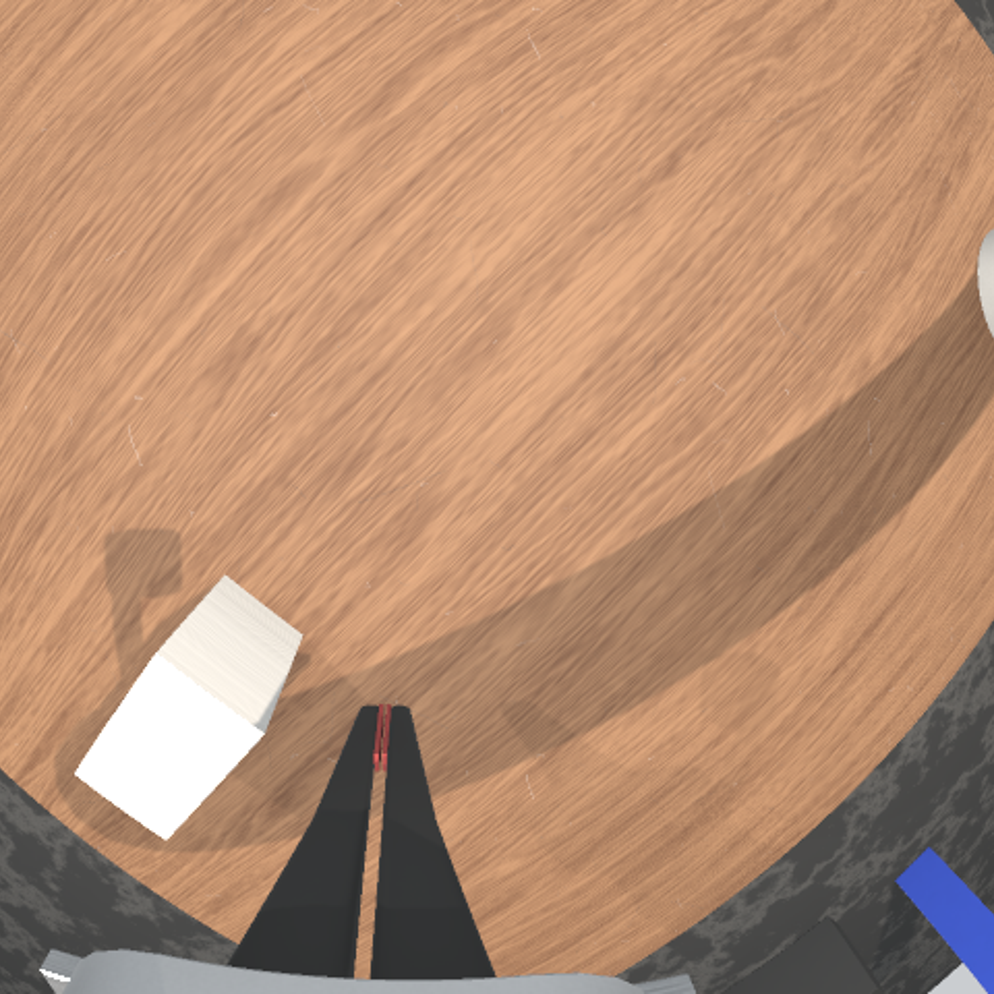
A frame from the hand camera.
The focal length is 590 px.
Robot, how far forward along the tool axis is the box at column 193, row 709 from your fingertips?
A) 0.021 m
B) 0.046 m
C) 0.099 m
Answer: A
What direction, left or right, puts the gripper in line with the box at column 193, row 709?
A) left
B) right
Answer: A
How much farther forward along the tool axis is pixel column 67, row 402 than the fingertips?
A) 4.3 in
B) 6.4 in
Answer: A
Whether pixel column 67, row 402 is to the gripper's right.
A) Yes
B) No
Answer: B
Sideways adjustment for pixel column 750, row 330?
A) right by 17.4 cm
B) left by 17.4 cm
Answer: A
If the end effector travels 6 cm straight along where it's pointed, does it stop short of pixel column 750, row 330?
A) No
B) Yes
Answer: B
